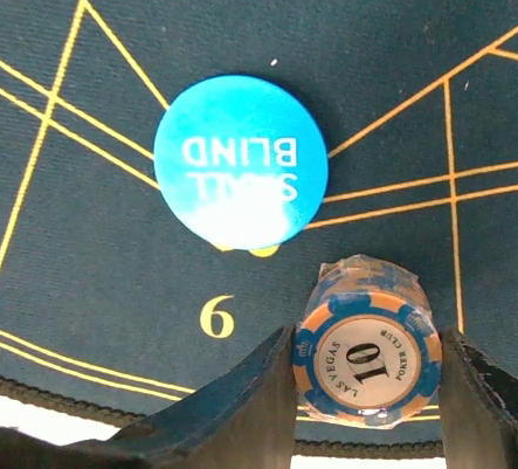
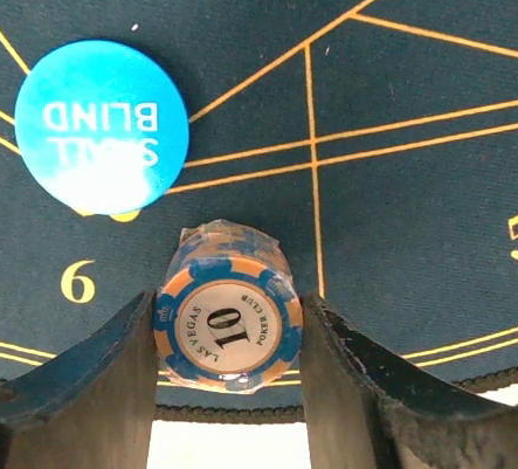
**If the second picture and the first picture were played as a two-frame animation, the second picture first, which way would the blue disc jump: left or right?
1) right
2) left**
1

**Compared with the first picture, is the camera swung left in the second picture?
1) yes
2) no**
2

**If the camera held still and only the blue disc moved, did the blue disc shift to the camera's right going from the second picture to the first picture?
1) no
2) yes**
2

